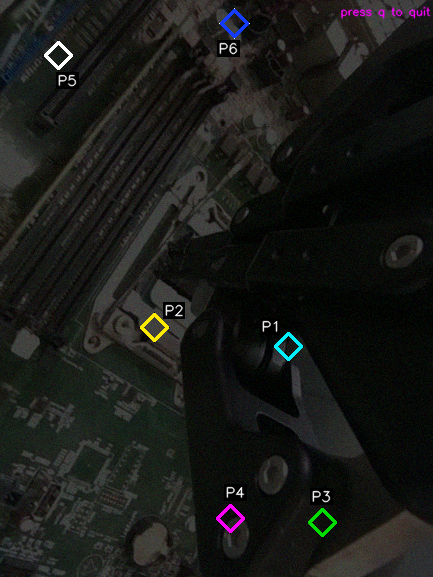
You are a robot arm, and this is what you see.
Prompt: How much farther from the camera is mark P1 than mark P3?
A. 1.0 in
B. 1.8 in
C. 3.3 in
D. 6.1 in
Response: B

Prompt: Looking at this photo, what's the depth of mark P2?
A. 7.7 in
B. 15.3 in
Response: A

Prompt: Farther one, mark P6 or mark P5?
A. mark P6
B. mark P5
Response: A

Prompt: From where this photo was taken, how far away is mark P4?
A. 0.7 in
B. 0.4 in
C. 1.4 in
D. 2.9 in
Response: D

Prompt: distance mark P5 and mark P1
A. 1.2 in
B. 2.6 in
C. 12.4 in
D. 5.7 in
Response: D

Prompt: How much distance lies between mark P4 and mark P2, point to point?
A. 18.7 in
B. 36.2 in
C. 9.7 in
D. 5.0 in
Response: D

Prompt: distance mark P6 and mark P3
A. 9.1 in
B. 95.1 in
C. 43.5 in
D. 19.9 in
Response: A

